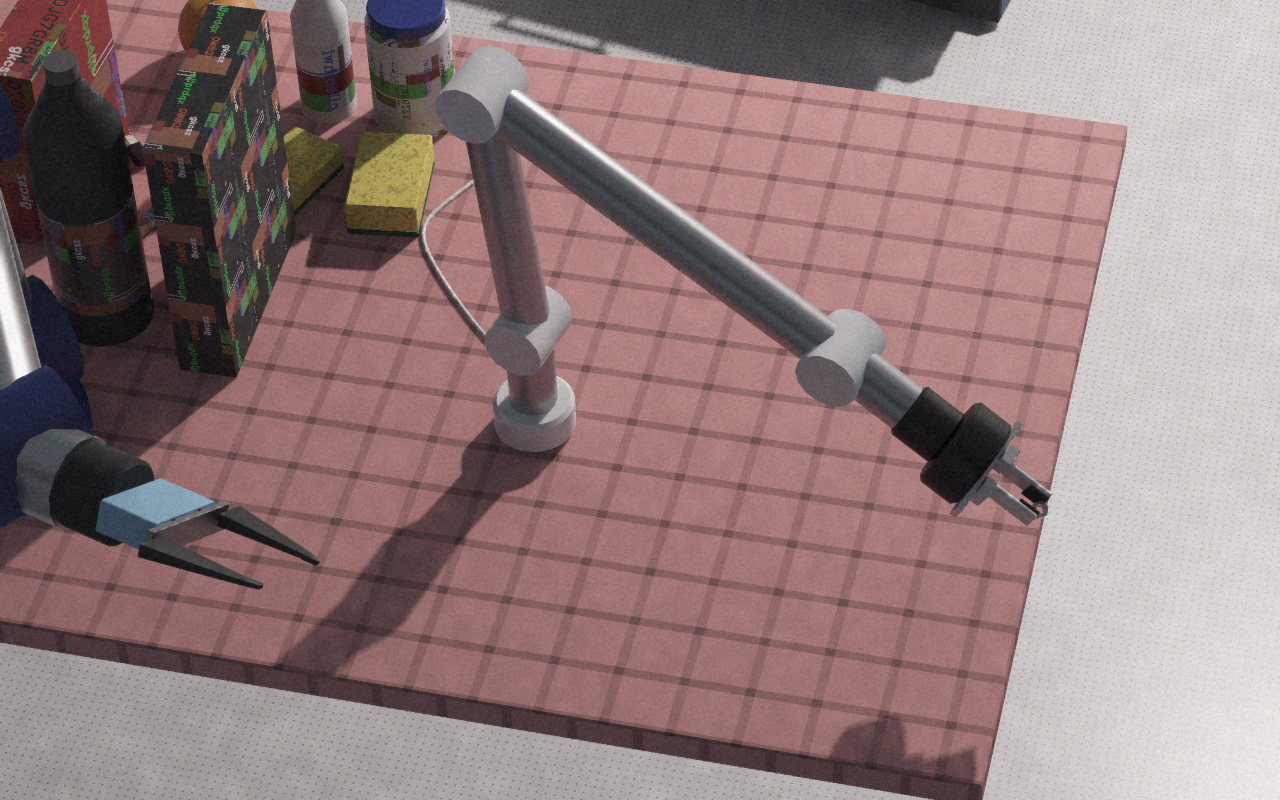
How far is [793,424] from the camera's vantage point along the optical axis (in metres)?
3.40

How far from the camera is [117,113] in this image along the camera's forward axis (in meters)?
3.36

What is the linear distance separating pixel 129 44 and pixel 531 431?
711mm

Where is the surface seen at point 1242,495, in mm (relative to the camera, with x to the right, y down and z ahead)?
(713, 113, 4465)

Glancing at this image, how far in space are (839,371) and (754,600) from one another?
244 millimetres

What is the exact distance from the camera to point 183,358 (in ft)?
11.34

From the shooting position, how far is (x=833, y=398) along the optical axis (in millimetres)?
3154

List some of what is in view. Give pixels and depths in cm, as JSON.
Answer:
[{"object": "plug", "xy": [135, 150], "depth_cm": 365.7}, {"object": "jar", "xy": [408, 63], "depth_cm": 359.6}]

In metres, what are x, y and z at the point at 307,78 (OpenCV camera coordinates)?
(-0.323, -0.312, 3.661)

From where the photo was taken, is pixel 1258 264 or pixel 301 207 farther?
pixel 1258 264

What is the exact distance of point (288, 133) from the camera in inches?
143.52

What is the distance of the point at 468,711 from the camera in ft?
10.49

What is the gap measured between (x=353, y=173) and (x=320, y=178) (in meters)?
0.04

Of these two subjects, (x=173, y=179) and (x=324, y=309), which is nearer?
(x=173, y=179)

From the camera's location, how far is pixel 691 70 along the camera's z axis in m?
3.73

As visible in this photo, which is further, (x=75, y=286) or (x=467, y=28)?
(x=467, y=28)

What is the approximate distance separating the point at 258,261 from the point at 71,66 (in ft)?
0.94

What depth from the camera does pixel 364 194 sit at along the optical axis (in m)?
3.57
